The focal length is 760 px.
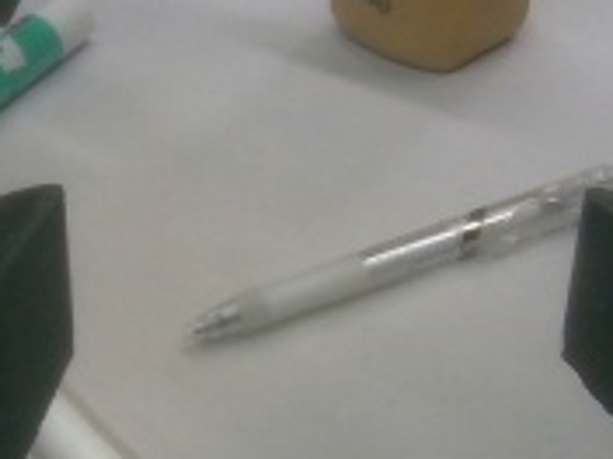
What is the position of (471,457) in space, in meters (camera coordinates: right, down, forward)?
(0.038, 0.053, 0.185)

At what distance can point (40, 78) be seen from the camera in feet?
1.109

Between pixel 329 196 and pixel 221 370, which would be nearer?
pixel 221 370

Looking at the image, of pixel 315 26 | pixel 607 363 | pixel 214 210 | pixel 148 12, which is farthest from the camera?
pixel 148 12

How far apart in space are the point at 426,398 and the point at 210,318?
0.061 meters

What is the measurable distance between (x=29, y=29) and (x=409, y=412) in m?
0.243

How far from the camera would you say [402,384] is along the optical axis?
7.90 inches

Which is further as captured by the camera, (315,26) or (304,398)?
(315,26)

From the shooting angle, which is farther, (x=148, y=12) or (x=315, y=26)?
(x=148, y=12)

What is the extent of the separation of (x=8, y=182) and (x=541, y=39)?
0.741 ft

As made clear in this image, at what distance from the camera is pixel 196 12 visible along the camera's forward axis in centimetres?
37.5

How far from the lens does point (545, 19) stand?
33.7cm

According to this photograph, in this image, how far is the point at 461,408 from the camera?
0.637 ft

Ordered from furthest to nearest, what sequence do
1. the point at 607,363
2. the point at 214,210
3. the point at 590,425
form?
the point at 214,210 > the point at 590,425 > the point at 607,363

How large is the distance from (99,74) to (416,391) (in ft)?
0.704

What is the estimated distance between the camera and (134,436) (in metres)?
0.195

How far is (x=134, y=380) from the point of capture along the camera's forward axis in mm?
208

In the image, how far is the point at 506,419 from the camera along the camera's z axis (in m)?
0.191

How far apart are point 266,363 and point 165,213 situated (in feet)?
0.249

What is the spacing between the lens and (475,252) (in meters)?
0.233

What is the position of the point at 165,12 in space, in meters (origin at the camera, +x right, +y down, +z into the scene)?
(-0.073, -0.112, 0.378)

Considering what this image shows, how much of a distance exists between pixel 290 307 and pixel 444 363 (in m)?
0.044

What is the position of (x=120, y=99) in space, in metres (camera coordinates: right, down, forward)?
(-0.080, -0.056, 0.319)
